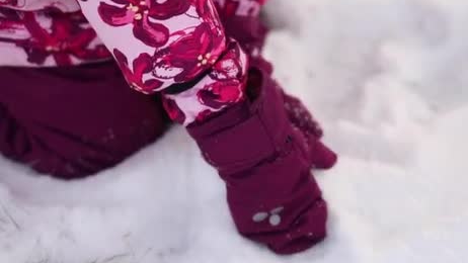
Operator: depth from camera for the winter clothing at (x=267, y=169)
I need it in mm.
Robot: 835
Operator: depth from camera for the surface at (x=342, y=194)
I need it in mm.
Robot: 893
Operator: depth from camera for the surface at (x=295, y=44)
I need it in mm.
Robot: 1051
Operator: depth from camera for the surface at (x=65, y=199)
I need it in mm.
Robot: 907
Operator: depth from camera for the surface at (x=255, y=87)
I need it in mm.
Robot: 855
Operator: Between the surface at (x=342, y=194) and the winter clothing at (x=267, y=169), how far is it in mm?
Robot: 94
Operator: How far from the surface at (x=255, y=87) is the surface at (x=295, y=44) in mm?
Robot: 210
